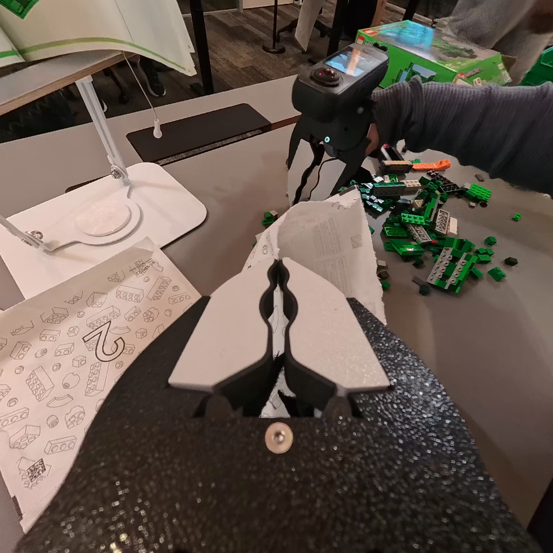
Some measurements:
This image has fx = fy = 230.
The vector from the torn paper bag @ x=335, y=239 to the scattered green bricks @ x=408, y=248 has a length of 21.1 cm.
Depth-wise, of the surface at x=200, y=33 and the scattered green bricks @ x=408, y=248, the nearer is the scattered green bricks @ x=408, y=248.
The depth of the surface at x=285, y=148 is 42.9 cm.
The distance between the lens and the surface at x=223, y=18 is 285.8 cm.
Between the surface at x=285, y=148 and the surface at x=503, y=205, the distance is 38.8 cm.
Of the torn paper bag @ x=335, y=239 and the surface at x=503, y=205, the camera is closer to the torn paper bag @ x=335, y=239.
Of the two, the surface at x=328, y=219 and the surface at x=193, y=123, the one nearest the camera is the surface at x=328, y=219.
Looking through the camera, the surface at x=544, y=64 is about 40.3 cm away.
